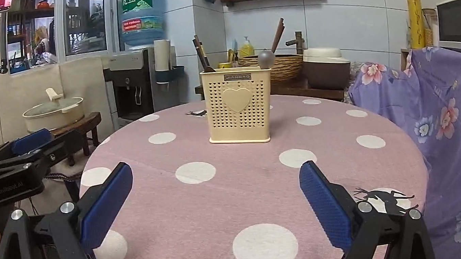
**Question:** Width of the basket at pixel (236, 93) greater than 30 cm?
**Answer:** no

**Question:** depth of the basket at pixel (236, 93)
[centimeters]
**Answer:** 41.6

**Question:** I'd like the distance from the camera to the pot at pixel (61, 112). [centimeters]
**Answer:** 59.3

